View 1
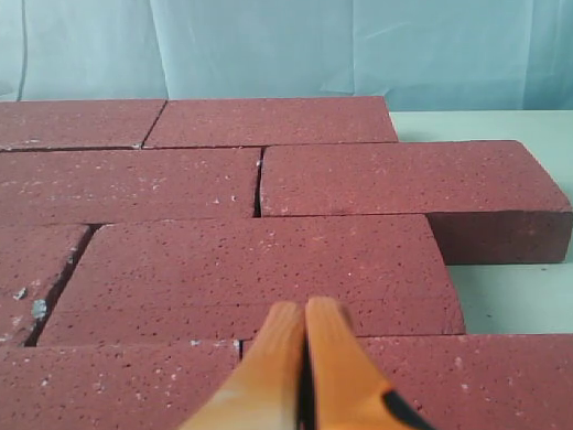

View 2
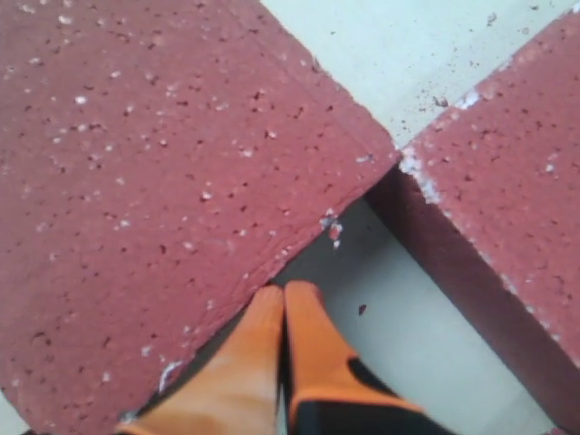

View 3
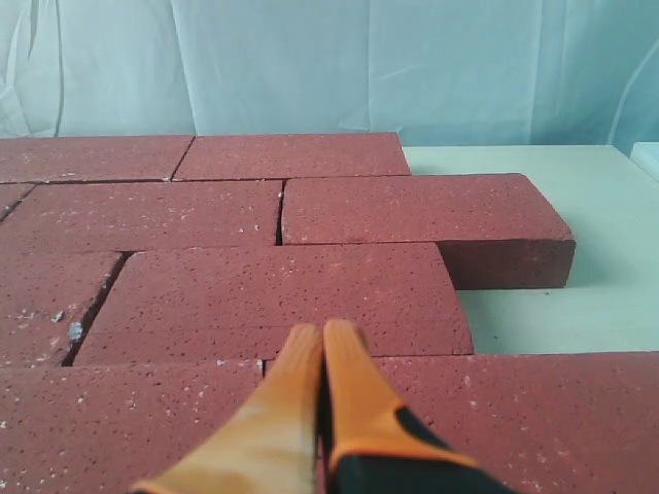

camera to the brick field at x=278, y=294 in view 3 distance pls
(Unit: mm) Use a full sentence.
The brick field at x=278, y=294 in view 3 sits 349 mm from the camera.
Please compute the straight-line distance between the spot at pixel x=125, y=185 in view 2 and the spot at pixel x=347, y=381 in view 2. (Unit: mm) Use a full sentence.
Measured point to point, the spot at pixel x=125, y=185 in view 2 and the spot at pixel x=347, y=381 in view 2 are 75 mm apart.
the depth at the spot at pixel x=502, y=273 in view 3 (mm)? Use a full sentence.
The spot at pixel x=502, y=273 in view 3 lies at roughly 421 mm from the camera.
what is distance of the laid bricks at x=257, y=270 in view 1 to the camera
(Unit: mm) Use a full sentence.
The laid bricks at x=257, y=270 in view 1 is at a depth of 352 mm.
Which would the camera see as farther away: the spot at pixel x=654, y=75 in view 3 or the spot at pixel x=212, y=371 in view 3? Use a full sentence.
Of the spot at pixel x=654, y=75 in view 3 and the spot at pixel x=212, y=371 in view 3, the camera is farther from the spot at pixel x=654, y=75 in view 3.
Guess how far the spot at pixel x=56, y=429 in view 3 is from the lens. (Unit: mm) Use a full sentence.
The camera is separated from the spot at pixel x=56, y=429 in view 3 by 262 mm.
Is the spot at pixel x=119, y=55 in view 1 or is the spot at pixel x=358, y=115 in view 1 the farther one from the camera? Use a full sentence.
Between the spot at pixel x=119, y=55 in view 1 and the spot at pixel x=358, y=115 in view 1, the object deeper in the scene is the spot at pixel x=119, y=55 in view 1.
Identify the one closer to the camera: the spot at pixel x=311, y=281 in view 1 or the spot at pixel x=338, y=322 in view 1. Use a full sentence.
Of the spot at pixel x=311, y=281 in view 1 and the spot at pixel x=338, y=322 in view 1, the lower depth value goes to the spot at pixel x=338, y=322 in view 1.
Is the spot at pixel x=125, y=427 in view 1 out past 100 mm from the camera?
yes
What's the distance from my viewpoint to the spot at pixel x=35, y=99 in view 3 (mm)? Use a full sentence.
Relative to the camera, the spot at pixel x=35, y=99 in view 3 sits at a depth of 696 mm.
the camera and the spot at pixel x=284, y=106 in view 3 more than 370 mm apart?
yes
